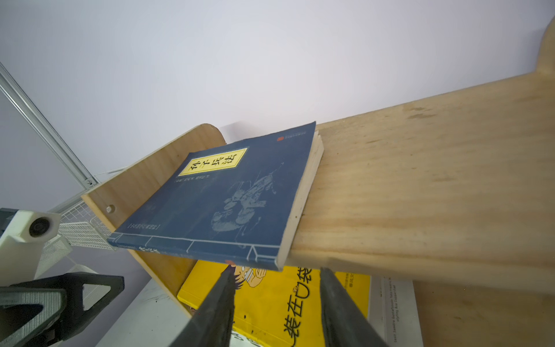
3D dist the yellow book @ <285, 300> to the navy book @ <225, 192> (cm): 11
depth reading for the navy book @ <225, 192> (cm): 16
viewer distance to the surface at <476, 327> (cm): 21
straight-line distance the surface at <45, 53> to the surface at <225, 204> (cm): 64
the surface at <45, 53> minus the yellow book @ <285, 300> depth (cm): 26
measured distance the surface at <476, 327> to the surface at <328, 105> (cm): 29
extra camera distance the surface at <207, 42> compared to the surface at <260, 235> (cm): 19
